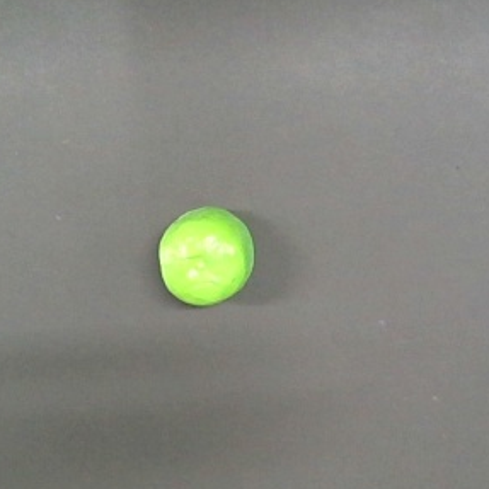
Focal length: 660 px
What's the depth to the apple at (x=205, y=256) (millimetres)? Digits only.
497

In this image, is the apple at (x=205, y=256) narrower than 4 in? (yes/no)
yes

